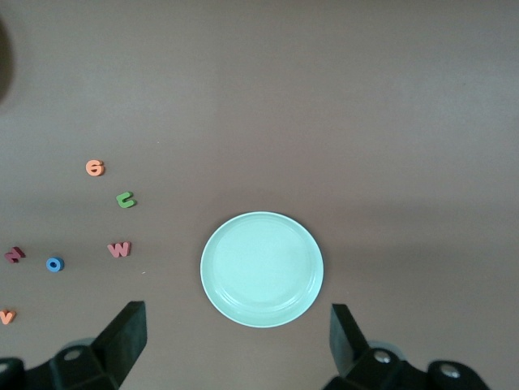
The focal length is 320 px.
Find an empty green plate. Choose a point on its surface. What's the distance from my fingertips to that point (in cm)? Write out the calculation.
Where the fingertips would meet: pixel (240, 310), depth ≈ 16.4 cm
Empty green plate: pixel (261, 270), depth ≈ 52.4 cm
Forward = object depth − fingertip depth = 52.4 − 16.4 = 36.0 cm
Right of the fingertips ≈ 1.1 cm
Down from the fingertips ≈ 6.3 cm
Straight-line distance = √(forward² + right² + down²) = √(36.0² + 1.1² + 6.3²) = 36.6 cm
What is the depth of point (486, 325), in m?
0.532
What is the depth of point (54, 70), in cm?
48.4
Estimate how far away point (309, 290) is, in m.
0.517
